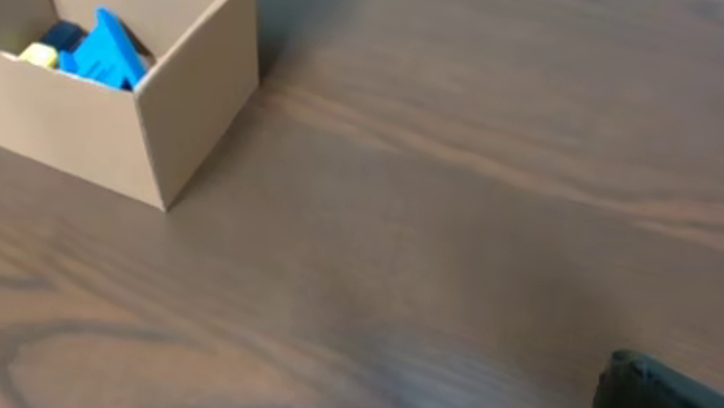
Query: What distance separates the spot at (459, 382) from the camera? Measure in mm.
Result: Its depth is about 336 mm.
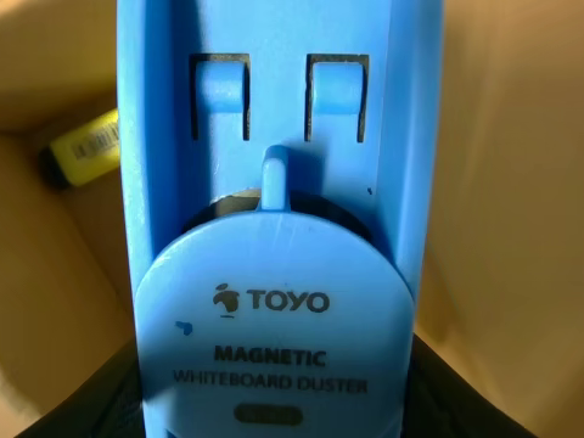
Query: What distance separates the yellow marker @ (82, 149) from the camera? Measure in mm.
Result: Its depth is about 181 mm.
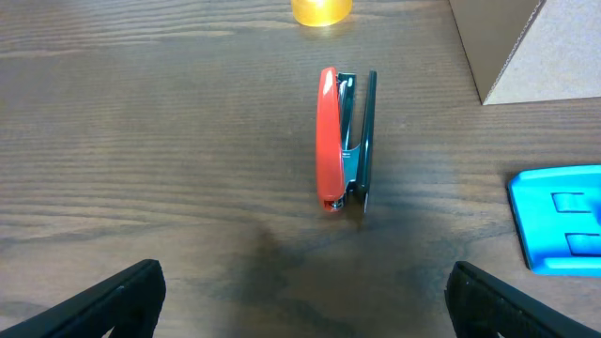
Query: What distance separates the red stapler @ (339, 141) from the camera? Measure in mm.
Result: Its depth is about 178 mm.
